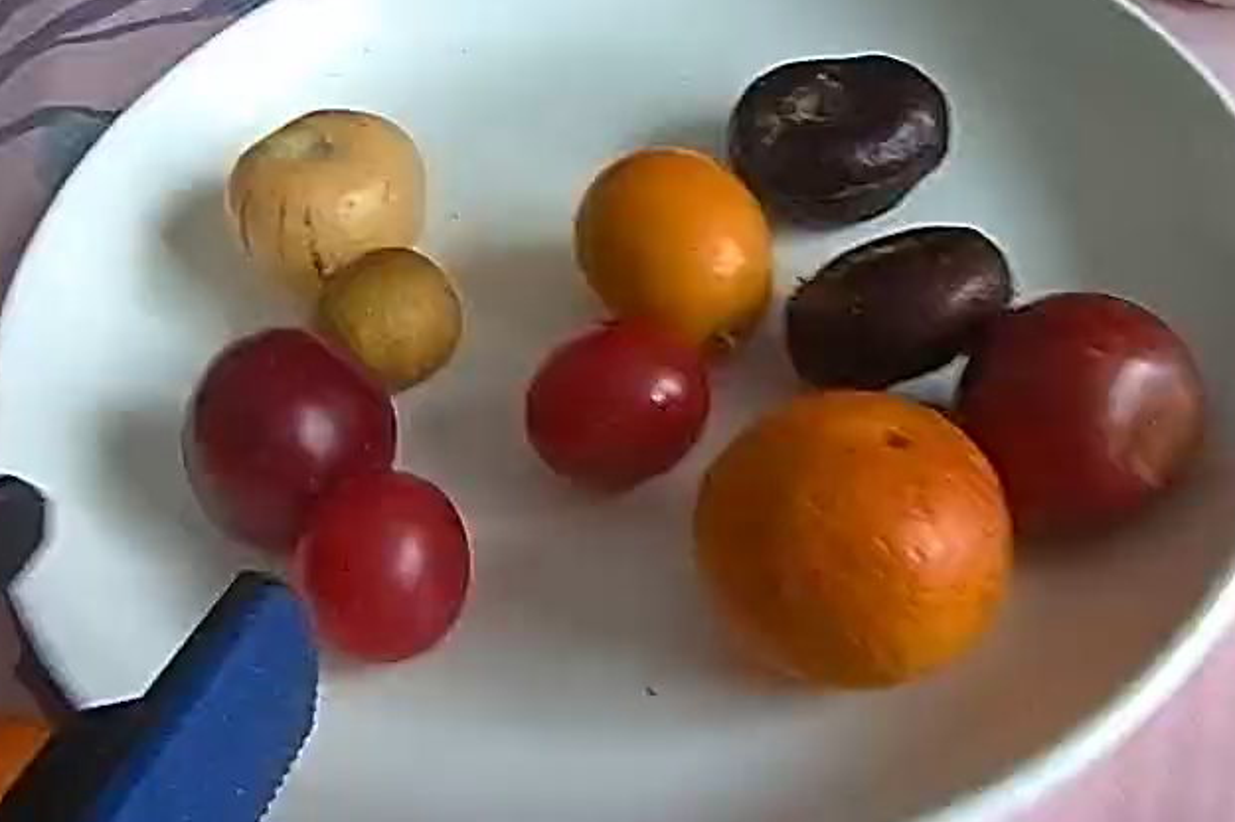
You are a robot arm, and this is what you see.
Q: If you stood in front of the camera facing into its lens, which hand would be on the side of the orange at pixel x=852, y=530: right or left?
A: left
B: right
A: A
Q: Is the strip of image to the left of the orange at pixel x=852, y=530 wider than the strip to its right?
A: yes
B: no
A: A
